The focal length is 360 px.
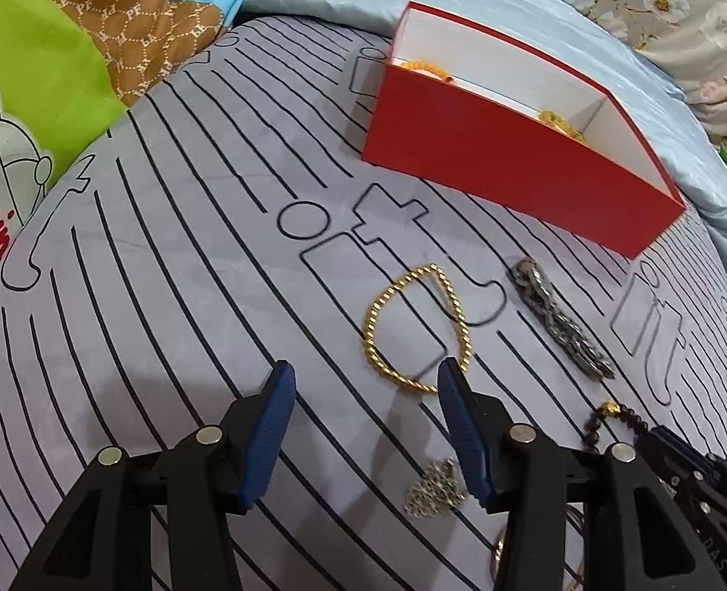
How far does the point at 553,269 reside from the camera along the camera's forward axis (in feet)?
0.64

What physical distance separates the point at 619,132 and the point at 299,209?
0.31 m

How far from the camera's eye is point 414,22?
254 millimetres

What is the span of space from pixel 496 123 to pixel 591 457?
0.522 ft

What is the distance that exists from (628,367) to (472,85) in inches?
11.19

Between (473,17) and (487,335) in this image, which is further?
(473,17)

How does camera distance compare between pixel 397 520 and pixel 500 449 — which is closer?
pixel 500 449

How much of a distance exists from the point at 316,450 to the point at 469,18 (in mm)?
489

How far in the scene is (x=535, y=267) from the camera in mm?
179

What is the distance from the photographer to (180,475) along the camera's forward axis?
62 mm

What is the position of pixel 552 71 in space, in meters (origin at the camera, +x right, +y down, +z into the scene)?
(0.188, -0.218, 0.262)

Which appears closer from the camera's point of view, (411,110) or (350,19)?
(411,110)

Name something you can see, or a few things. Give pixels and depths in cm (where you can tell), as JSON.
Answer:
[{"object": "gold bead bracelet", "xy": [416, 329]}, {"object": "bedspread", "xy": [162, 303], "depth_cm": 13.5}]

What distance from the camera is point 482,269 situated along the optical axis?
18.1 cm

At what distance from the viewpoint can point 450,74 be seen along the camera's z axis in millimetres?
292

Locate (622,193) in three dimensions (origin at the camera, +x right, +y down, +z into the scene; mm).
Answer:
(164, -61, 174)

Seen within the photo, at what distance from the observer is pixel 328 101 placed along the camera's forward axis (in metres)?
0.23

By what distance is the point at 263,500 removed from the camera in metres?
0.11
